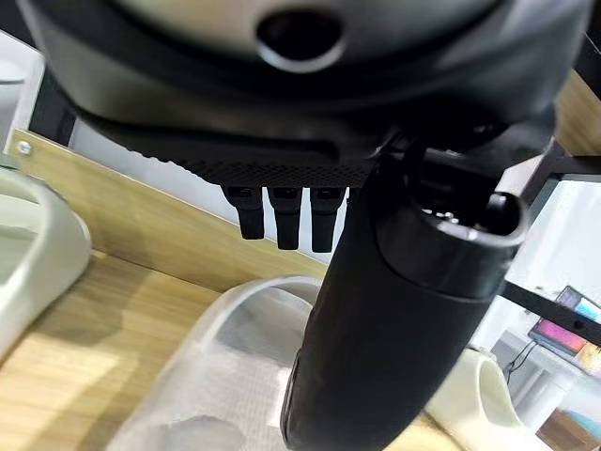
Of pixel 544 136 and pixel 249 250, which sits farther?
pixel 249 250

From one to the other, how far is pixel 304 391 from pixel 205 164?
0.07 m

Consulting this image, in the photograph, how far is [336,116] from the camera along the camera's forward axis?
0.05 meters

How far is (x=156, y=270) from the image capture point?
10.85 inches

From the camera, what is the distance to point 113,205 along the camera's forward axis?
0.857ft

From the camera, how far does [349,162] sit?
6.4cm

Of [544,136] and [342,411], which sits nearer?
[544,136]

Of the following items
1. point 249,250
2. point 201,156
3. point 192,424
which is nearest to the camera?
point 201,156

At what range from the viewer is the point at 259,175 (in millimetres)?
81

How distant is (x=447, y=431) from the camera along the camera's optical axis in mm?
258

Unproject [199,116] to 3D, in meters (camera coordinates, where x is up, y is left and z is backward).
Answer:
(0.022, 0.021, -0.052)

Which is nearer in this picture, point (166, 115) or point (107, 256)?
point (166, 115)

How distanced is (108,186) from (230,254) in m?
0.12

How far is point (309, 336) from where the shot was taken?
81 millimetres

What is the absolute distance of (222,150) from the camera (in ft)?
0.20

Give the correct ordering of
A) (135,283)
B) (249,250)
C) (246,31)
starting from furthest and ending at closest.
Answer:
(249,250), (135,283), (246,31)

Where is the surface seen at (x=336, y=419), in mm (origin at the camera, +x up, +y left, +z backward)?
(-52, -6, -81)

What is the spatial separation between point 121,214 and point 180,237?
2.13 inches

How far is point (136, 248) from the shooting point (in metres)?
0.27

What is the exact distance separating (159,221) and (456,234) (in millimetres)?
287

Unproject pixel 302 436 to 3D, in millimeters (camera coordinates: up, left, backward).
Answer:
(-64, 4, -91)

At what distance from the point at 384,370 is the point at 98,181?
0.956 feet

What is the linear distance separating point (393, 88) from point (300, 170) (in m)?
0.03
